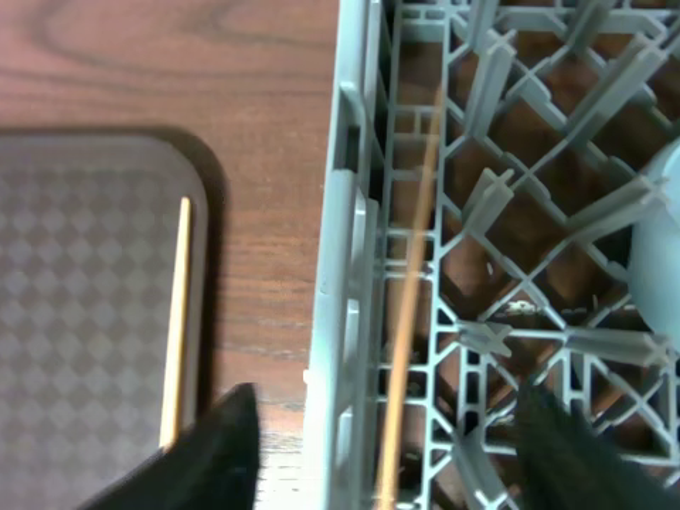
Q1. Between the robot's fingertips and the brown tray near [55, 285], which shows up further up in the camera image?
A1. the brown tray near [55, 285]

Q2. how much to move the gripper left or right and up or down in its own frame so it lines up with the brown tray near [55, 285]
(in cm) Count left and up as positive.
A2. 19.0, -5.3

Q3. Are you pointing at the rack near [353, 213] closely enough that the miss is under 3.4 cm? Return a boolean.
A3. true

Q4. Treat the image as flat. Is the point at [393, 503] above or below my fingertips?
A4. below

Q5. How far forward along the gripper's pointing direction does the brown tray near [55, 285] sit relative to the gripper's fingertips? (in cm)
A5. 15.4

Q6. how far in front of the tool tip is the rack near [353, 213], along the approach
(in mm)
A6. 80

